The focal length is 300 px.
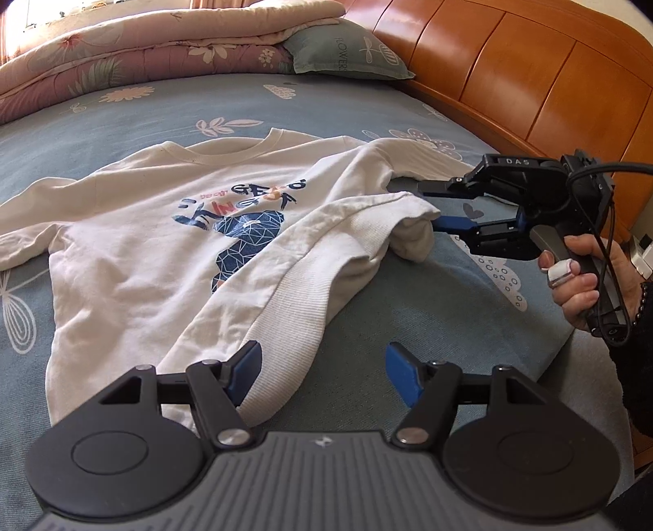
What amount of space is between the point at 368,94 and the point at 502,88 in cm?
40.7

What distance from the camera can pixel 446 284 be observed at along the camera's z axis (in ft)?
0.95

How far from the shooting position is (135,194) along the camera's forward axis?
0.28 meters

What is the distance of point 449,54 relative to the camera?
0.74 metres

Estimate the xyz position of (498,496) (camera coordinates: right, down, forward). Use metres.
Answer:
(0.032, 0.041, 0.038)

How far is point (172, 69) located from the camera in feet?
2.11

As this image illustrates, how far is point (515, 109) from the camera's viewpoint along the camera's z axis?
2.066ft

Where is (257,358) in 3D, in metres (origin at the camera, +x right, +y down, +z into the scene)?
(-0.030, 0.037, 0.132)

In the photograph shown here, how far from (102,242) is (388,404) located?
0.885ft

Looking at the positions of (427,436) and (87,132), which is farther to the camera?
(87,132)

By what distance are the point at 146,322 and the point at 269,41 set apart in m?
0.98

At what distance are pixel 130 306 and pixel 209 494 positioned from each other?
0.20 metres

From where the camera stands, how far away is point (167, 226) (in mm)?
259

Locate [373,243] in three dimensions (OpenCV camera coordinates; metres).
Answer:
(0.043, -0.028, 0.259)

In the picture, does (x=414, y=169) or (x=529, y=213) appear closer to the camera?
(x=529, y=213)

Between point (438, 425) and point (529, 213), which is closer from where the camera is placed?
point (438, 425)

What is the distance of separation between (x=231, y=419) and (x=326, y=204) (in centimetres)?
24.3

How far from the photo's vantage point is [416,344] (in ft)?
0.77

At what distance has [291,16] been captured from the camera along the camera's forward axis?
2.326ft

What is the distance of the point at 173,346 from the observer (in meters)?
0.18

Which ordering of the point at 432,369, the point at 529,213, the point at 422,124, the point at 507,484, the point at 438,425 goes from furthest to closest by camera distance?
1. the point at 422,124
2. the point at 529,213
3. the point at 432,369
4. the point at 438,425
5. the point at 507,484

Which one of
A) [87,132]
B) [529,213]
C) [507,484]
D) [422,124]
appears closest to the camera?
[507,484]

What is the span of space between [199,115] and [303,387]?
1.639 feet
